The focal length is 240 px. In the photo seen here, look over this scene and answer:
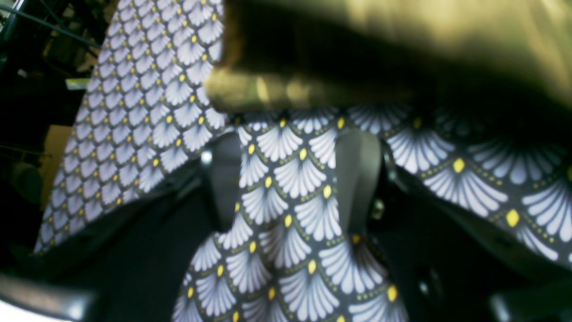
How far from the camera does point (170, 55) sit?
0.829ft

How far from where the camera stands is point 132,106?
0.260m

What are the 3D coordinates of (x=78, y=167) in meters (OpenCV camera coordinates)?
(-0.247, 0.005, 0.279)

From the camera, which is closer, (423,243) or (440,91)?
(423,243)

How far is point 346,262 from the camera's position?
118 mm

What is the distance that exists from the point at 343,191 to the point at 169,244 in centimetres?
6.1

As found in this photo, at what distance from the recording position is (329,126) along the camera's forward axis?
14.3 centimetres

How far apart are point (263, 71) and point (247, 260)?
115 mm

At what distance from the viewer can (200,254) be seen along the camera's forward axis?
16.3 centimetres

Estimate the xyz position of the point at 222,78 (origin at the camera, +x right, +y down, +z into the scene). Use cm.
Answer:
(-4.6, -5.7, 16.3)

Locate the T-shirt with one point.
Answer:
(379,40)

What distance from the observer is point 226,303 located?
14.4 centimetres

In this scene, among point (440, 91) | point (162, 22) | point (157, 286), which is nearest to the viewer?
point (157, 286)

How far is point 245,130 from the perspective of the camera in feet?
0.571

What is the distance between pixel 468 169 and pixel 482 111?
0.091 ft

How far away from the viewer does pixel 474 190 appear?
100 mm

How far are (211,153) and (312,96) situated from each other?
79mm

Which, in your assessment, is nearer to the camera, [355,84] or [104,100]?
[355,84]
